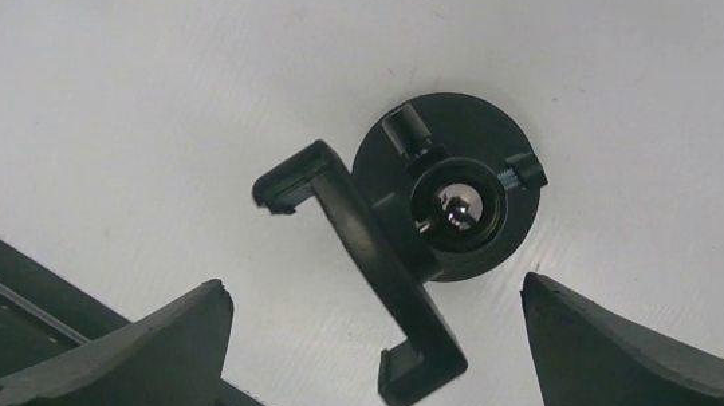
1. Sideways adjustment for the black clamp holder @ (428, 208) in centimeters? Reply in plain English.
Maybe 1.5 cm to the right.
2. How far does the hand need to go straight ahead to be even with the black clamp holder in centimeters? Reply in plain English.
1.6 cm ahead.
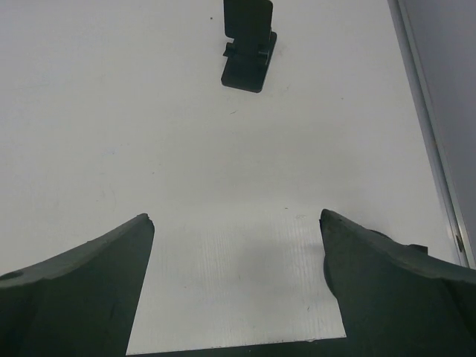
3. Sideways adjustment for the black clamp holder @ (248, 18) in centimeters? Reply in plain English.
Maybe 1.4 cm to the right.
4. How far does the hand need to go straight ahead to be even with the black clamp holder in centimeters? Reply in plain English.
34.1 cm ahead.
